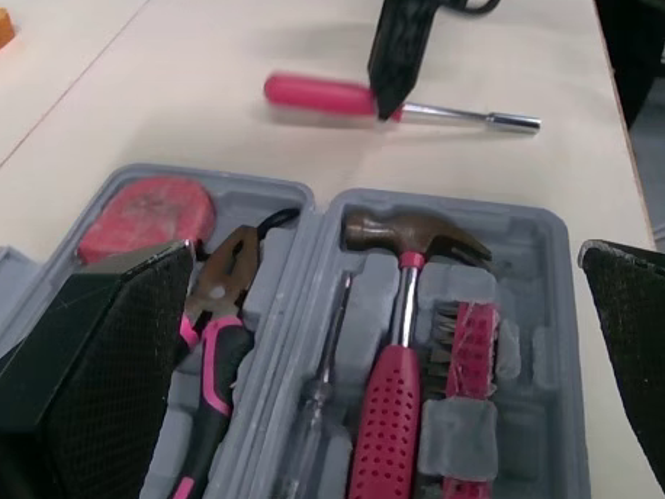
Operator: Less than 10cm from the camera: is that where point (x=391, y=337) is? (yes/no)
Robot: No.
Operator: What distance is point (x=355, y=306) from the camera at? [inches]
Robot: 9.9in or so.
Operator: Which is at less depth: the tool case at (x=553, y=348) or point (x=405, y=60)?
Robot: The tool case at (x=553, y=348), by the look of it.
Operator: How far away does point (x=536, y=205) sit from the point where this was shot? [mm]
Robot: I'd estimate 311mm.
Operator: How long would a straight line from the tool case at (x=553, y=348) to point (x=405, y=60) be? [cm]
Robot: About 17.4cm, straight-line.
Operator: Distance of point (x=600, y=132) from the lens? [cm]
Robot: Close to 35.0cm.
